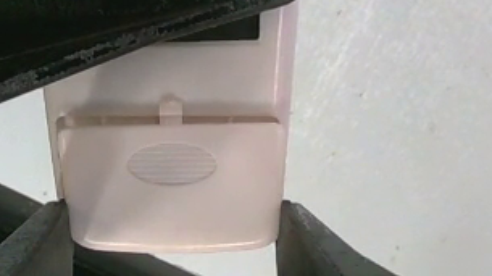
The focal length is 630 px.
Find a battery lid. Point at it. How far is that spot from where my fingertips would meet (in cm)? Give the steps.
Where the fingertips would meet: at (176, 213), depth: about 14.9 cm
Battery lid: at (170, 179), depth: about 13.8 cm
Forward = object depth - fingertip depth = 13.8 - 14.9 = -1.1 cm
Right of the fingertips: about -0.1 cm
Down from the fingertips: about -0.8 cm
Distance = sqrt(forward^2 + right^2 + down^2) = sqrt((-1.1)^2 + (-0.1)^2 + (-0.8)^2) = 1.4 cm
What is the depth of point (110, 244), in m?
0.146
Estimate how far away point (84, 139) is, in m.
0.134
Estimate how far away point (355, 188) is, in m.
0.330
